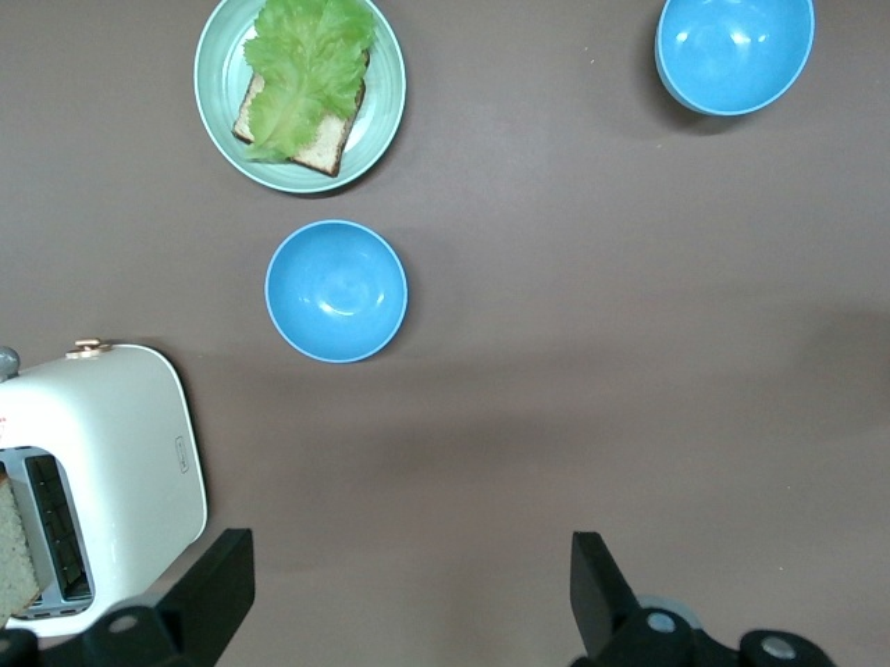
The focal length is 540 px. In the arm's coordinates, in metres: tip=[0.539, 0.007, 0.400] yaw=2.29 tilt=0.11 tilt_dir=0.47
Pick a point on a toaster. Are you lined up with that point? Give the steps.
Toaster: at (100, 462)
Where the gripper would land: (450, 321)
Offset right in the image ≈ -0.282 m
Offset up in the image ≈ -0.085 m
Image right, in the arm's axes = (cos(yaw), sin(yaw)) = (cos(2.29), sin(2.29)) = (-0.659, 0.752)
Image up, in the arm's axes = (-sin(yaw), cos(yaw)) = (-0.752, -0.659)
Move = offset right × image right + offset up × image up = -0.282 × (-0.659, 0.752) + (-0.085) × (-0.752, -0.659) = (0.250, -0.156) m
Target = tip + move = (0.539, 0.007) + (0.250, -0.156) = (0.789, -0.149) m
Length of the move = √(0.250² + (-0.156)²) = 0.295 m
Lined up (within 0.02 m)? 0.295 ≥ 0.02, so no
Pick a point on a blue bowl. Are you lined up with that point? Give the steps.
Blue bowl: at (335, 278)
Where the gripper would land: (450, 321)
Offset right in the image ≈ -0.116 m
Offset up in the image ≈ 0.047 m
Image right, in the arm's axes = (cos(yaw), sin(yaw)) = (cos(2.29), sin(2.29)) = (-0.659, 0.752)
Image up, in the arm's axes = (-sin(yaw), cos(yaw)) = (-0.752, -0.659)
Move = offset right × image right + offset up × image up = -0.116 × (-0.659, 0.752) + 0.047 × (-0.752, -0.659) = (0.041, -0.118) m
Target = tip + move = (0.539, 0.007) + (0.041, -0.118) = (0.580, -0.111) m
Length of the move = √(0.041² + (-0.118)²) = 0.125 m
Lined up (within 0.02 m)? 0.125 ≥ 0.02, so no
